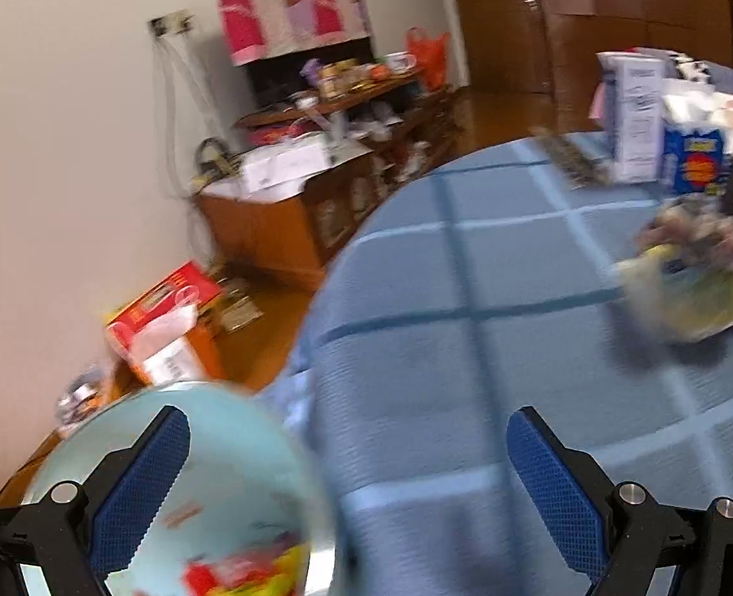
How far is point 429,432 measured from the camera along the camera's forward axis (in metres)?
0.17

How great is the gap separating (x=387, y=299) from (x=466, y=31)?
412.6cm

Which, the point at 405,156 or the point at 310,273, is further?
the point at 405,156

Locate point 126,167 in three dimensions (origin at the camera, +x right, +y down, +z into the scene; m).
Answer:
(-0.780, -0.433, 1.081)

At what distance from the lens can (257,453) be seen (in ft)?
0.89

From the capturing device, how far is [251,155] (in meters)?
1.14

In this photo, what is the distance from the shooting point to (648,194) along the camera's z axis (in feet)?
1.02

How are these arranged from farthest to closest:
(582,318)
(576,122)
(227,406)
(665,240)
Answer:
(576,122) → (227,406) → (582,318) → (665,240)

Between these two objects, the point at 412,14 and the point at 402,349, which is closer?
the point at 402,349

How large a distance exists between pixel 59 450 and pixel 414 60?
1.93 m

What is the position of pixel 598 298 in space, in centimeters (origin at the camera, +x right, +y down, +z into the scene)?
(14.9, 0.0, 22.4)

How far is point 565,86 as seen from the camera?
2.73 metres

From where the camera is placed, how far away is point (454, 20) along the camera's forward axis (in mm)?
3213

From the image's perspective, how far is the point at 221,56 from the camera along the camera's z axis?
1.28m

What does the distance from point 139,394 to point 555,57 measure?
3.61m

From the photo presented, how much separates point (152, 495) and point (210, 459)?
23.0 centimetres

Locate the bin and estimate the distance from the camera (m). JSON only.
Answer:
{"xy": [192, 546], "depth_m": 0.305}

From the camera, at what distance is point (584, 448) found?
0.15 meters
